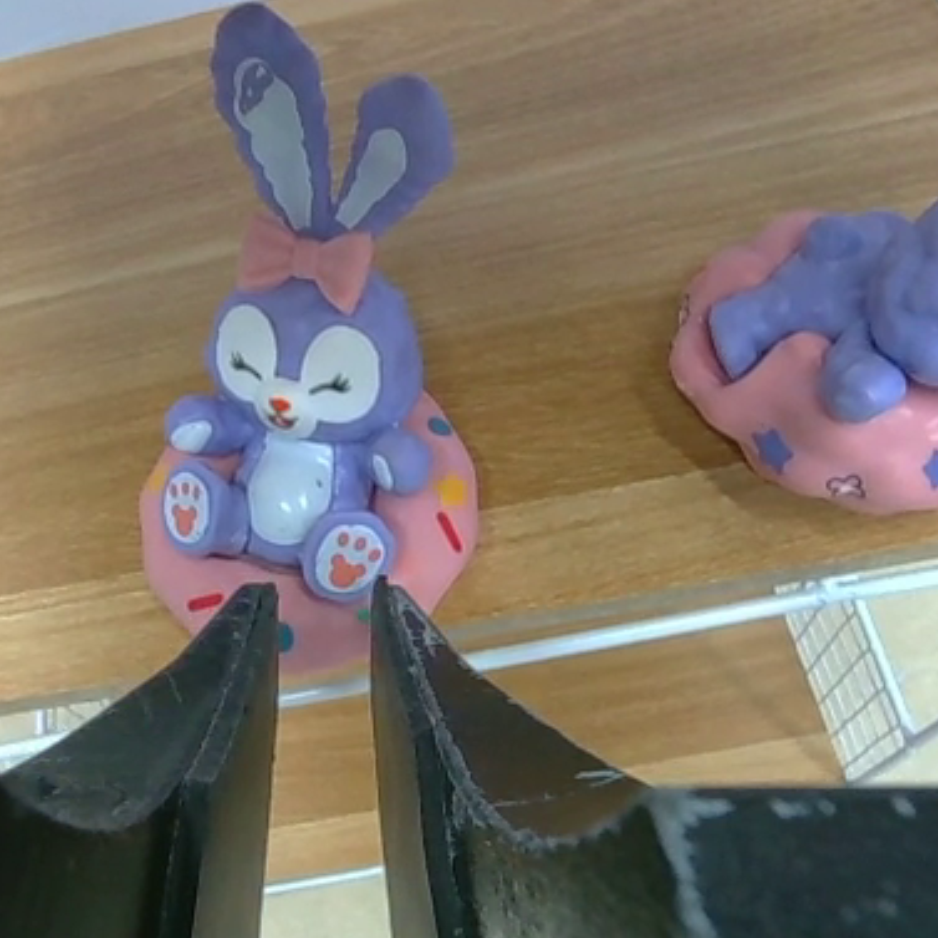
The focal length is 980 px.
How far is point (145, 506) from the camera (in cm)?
17.6
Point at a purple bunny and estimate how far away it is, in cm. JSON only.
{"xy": [317, 369], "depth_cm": 15.9}
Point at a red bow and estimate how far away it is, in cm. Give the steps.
Location: (277, 257)
Opposite edges: (242, 246), (368, 276)
Size in the image = sqrt((368 - 242)^2 + (276 - 246)^2) = 130 px
Real size ≈ 2.2 cm
Depth = focal length * real size / size in the image = 980 * 2.2 / 130 = 16.6 cm
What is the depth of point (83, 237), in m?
0.239
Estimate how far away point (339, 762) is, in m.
0.407
